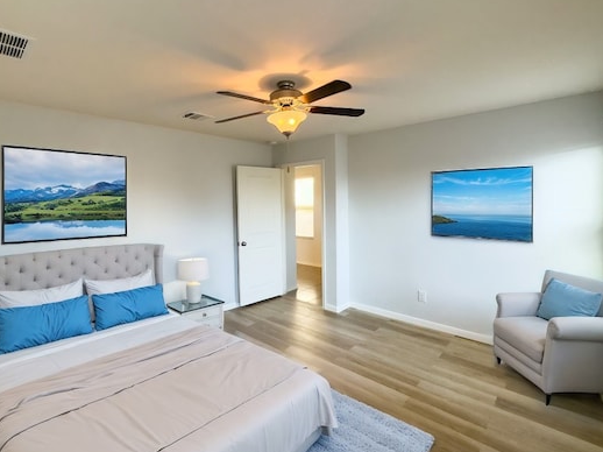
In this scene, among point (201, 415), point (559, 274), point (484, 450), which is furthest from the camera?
point (559, 274)

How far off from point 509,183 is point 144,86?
3.71m

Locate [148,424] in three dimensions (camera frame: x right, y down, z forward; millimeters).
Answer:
(-795, 1015, 1638)

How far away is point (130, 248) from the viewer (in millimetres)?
3537

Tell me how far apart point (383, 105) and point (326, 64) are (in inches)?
50.4

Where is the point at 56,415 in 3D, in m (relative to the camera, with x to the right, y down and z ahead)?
(-1.30, 1.00, 1.64)

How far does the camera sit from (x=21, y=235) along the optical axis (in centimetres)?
284

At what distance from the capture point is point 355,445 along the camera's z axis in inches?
88.2

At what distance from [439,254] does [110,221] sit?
3934 mm

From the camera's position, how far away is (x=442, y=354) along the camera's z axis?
356cm

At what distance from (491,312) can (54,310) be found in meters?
4.35

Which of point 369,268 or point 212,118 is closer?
point 212,118

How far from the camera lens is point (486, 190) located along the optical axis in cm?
373

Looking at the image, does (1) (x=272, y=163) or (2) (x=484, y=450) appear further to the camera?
(1) (x=272, y=163)

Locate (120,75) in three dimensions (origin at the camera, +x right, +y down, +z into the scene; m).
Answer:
(-1.36, -1.13, 2.21)

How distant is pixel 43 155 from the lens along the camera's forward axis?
2.93 m

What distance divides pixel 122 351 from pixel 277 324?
2.20m

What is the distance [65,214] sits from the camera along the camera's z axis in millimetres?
3103

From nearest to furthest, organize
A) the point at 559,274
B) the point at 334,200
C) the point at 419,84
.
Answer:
the point at 419,84 → the point at 559,274 → the point at 334,200

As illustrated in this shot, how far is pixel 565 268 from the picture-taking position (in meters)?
3.36

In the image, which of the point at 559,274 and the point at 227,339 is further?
the point at 559,274

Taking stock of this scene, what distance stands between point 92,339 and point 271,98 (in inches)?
97.0

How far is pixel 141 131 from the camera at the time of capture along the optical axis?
12.0ft
